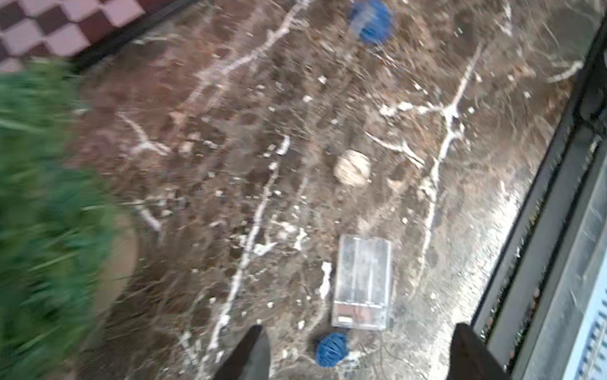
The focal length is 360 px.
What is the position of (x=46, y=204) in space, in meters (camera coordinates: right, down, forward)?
(-0.118, 0.004, 0.190)

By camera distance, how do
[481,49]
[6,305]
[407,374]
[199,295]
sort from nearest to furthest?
[6,305] → [407,374] → [199,295] → [481,49]

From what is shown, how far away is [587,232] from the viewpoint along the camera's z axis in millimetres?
341

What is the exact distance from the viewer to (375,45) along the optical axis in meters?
0.406

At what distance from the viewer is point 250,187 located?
38.4 centimetres

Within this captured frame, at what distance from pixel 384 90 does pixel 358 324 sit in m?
0.231

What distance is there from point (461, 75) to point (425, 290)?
23.2cm

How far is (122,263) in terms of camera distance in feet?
1.233

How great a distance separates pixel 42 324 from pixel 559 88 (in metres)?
0.492

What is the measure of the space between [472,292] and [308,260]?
164 millimetres

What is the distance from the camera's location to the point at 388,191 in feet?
1.215

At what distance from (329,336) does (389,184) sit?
5.81 inches

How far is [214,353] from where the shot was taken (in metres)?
0.357

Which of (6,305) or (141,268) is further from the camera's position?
(141,268)

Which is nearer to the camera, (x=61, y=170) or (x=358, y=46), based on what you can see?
(x=61, y=170)

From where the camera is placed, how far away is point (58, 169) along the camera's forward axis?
0.194 meters

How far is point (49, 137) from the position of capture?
193 mm

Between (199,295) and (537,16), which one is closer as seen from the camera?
(199,295)

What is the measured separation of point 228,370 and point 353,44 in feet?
1.274

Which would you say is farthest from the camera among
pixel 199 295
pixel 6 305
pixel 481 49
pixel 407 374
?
pixel 481 49

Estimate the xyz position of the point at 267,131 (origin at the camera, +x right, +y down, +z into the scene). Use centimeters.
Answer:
(-3.6, -6.2, 39.5)

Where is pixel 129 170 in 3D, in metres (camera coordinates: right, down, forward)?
(-0.174, -0.023, 0.398)

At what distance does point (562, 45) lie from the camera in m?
0.385
